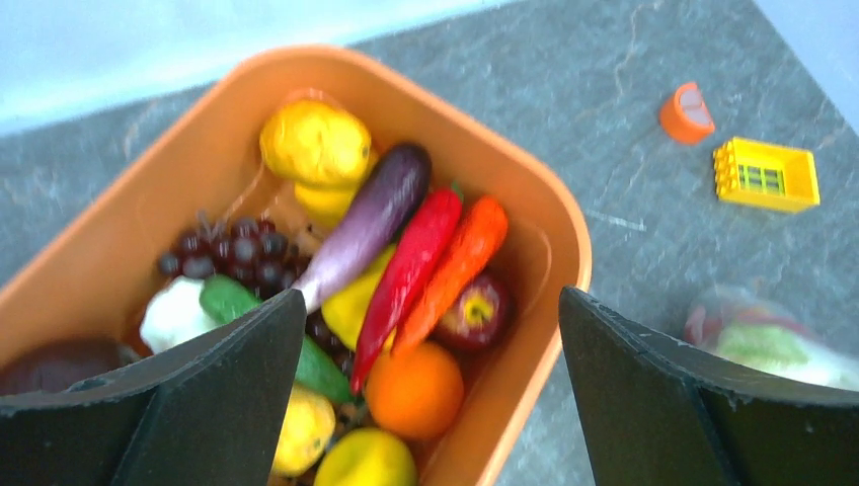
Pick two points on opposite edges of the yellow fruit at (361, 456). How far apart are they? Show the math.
Real size ≈ 6.2 cm
Edge pixels: (325, 456), (411, 456)
Size in the image = 411 - 325 = 86 px
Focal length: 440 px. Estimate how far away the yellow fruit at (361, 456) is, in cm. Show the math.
Distance from the camera = focal length * real size / size in the image = 440 * 6.2 / 86 = 31.7 cm
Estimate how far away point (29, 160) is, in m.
0.42
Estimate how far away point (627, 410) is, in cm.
9.6
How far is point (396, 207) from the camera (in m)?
0.32
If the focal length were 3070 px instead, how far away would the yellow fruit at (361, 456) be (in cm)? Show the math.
Distance from the camera = focal length * real size / size in the image = 3070 * 6.2 / 86 = 221.3 cm
